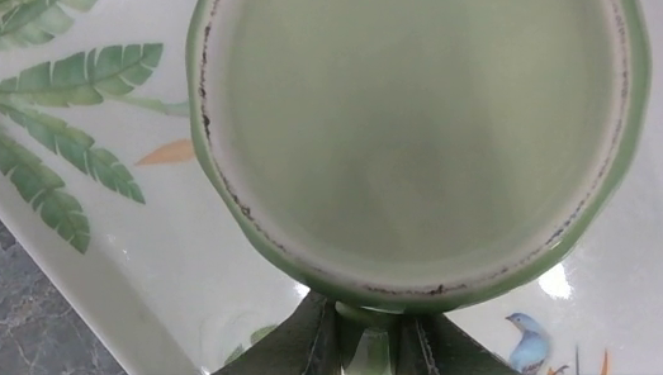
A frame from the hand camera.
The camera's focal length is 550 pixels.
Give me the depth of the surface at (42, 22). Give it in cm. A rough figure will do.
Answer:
20
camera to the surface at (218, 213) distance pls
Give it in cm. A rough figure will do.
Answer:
19
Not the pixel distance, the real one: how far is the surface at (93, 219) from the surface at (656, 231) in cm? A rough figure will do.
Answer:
19
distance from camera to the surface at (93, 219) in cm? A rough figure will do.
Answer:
20
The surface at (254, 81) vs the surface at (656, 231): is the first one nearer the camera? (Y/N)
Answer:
Y
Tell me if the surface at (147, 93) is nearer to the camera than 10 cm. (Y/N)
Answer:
N
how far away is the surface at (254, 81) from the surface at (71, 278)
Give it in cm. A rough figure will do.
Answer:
14
